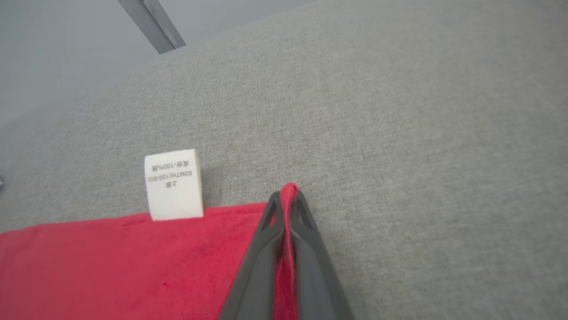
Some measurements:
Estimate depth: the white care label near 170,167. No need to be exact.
approx. 103mm
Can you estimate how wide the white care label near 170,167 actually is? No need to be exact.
approx. 27mm
